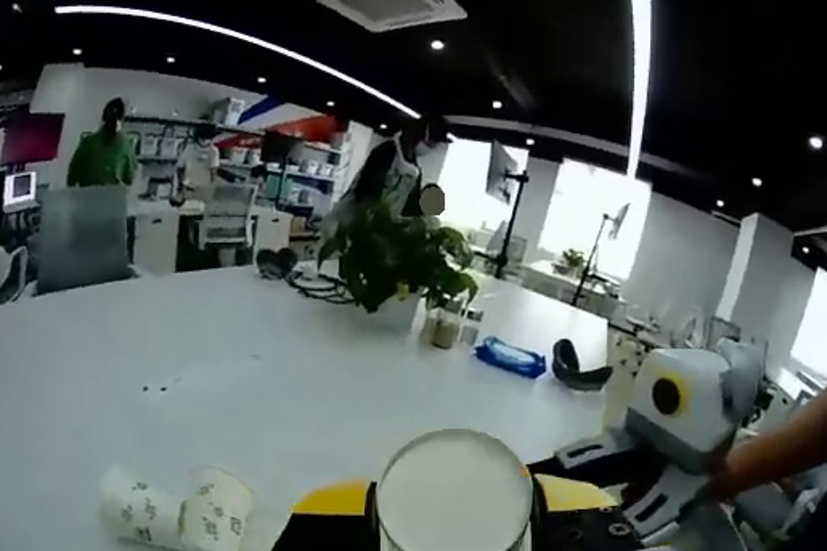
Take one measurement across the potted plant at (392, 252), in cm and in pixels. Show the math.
True size ≈ 31.2 cm
Opposite edges: (355, 213), (443, 305)
Size in pixels = √((443 - 355)² + (305 - 213)²) = 127 px
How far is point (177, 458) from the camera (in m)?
0.287
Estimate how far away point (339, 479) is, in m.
0.369
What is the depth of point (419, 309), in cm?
107.7
